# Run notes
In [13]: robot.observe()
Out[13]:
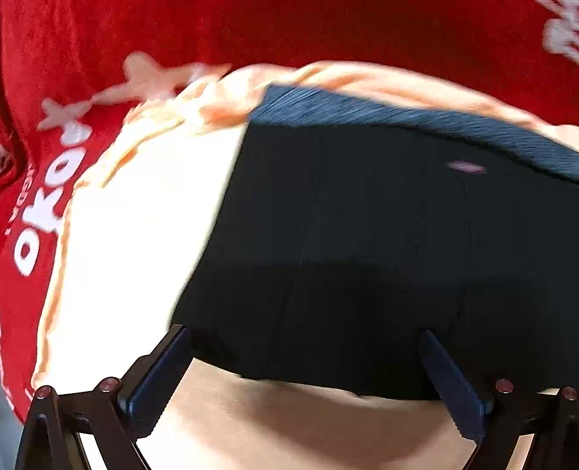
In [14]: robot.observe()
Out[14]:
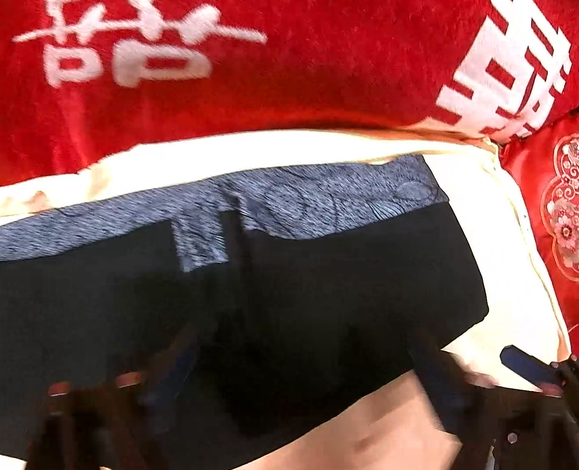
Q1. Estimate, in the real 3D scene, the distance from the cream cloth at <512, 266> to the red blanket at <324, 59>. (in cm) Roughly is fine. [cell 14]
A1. That's roughly 36 centimeters.

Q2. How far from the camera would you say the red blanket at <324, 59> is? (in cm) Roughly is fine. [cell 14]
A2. Maybe 15 centimeters.

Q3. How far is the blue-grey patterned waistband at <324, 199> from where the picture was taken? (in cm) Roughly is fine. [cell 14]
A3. The depth is 22 centimeters.

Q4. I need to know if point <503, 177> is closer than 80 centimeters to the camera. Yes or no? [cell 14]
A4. yes

